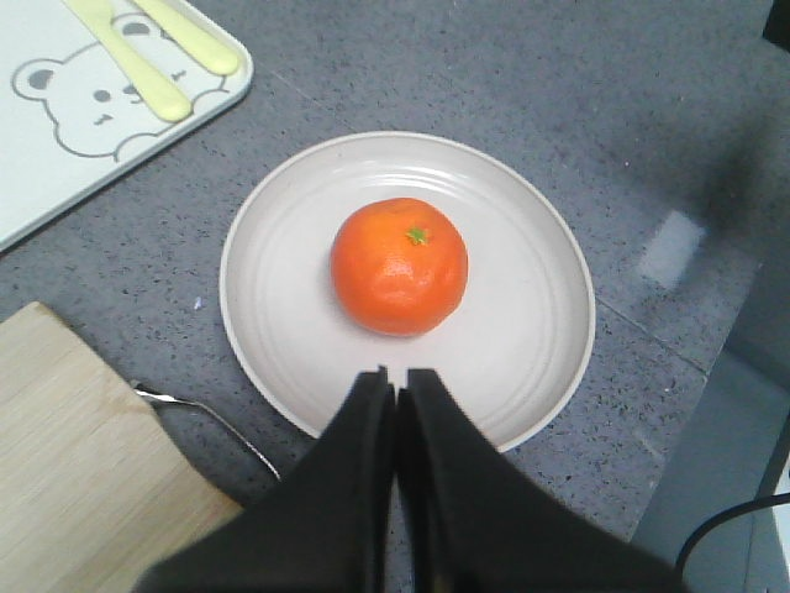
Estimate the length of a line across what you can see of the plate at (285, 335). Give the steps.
Actual span ≈ 19.9 cm
Opposite edges: (220, 273), (594, 302)
Span in the image = √((594 - 220)² + (302 - 273)²) = 375 px
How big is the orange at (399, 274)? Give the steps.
Actual span ≈ 7.0 cm
Opposite edges: (399, 198), (399, 335)
Span in the image = 335 - 198 = 137 px
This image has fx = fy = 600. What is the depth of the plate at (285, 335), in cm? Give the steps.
Depth = focal length × actual span / span in the image = 600 × 19.9 / 375 = 31.8 cm
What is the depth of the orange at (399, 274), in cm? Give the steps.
Depth = focal length × actual span / span in the image = 600 × 7.0 / 137 = 30.7 cm
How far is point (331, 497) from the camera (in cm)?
7.4
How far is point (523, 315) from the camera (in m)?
0.35
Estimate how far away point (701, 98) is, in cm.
46.8
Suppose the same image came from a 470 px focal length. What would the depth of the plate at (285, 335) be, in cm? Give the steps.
Depth = focal length × actual span / span in the image = 470 × 19.9 / 375 = 24.9 cm
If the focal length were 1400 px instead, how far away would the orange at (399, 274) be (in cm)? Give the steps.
Depth = focal length × actual span / span in the image = 1400 × 7.0 / 137 = 71.5 cm
